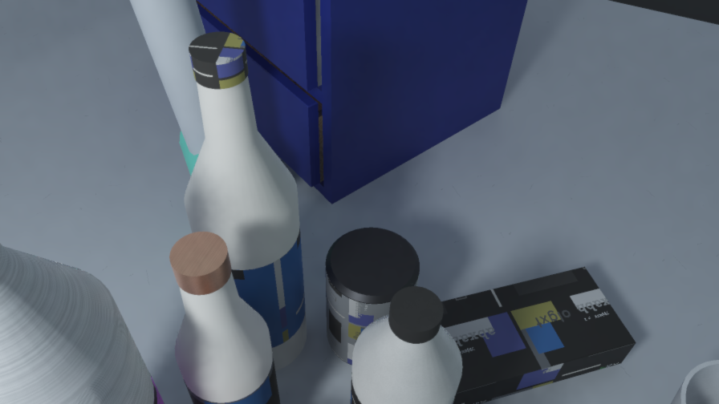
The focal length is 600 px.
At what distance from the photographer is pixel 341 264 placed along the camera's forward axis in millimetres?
467

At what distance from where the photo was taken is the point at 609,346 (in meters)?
0.506

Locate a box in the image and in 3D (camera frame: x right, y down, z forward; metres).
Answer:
(533,335), at (0.147, 0.113, 0.511)

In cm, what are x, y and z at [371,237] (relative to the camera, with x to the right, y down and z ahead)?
(1.0, 2.9, 48.5)

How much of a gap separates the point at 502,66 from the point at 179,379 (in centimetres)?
49.5

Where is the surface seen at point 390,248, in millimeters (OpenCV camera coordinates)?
(24, 37, 478)

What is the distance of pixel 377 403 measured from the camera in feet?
1.190

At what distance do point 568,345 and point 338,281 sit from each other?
0.678ft

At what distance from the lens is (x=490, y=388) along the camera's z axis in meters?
0.489

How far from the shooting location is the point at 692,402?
458mm

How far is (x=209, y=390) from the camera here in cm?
37.2

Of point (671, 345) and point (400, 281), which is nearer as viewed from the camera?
point (400, 281)

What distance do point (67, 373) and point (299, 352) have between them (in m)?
0.291

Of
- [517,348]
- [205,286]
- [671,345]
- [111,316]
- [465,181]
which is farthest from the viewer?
[465,181]

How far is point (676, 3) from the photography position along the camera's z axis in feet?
7.532

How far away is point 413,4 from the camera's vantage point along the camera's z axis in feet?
1.798

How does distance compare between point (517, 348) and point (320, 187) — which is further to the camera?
point (320, 187)

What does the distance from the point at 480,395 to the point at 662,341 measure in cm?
19.1

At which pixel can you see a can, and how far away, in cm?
[364,282], 45.5 cm

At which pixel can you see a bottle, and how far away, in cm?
[219,329], 34.7 cm
